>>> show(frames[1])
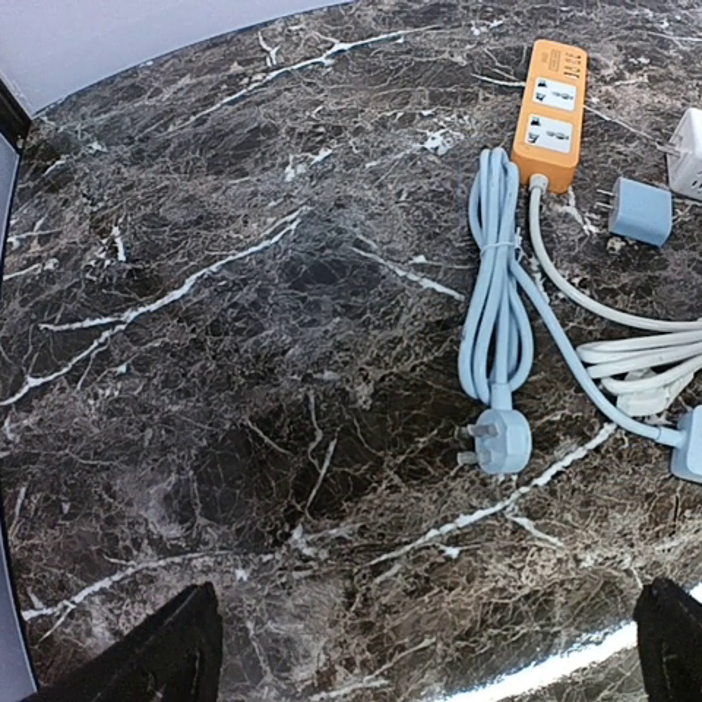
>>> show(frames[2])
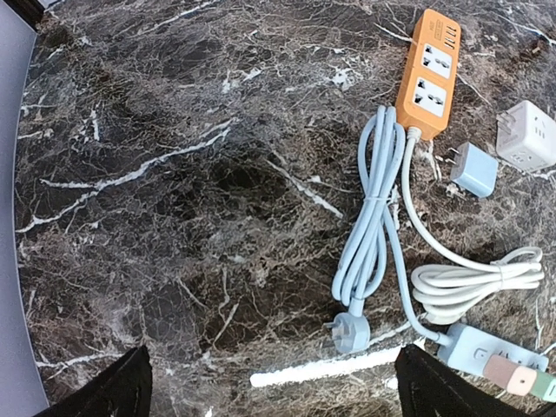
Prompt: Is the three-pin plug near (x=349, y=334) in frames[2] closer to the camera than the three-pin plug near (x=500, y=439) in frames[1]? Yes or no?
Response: Yes

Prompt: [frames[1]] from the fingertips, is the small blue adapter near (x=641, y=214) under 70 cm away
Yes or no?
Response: Yes

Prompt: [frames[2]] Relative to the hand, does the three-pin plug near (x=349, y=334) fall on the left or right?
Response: Right

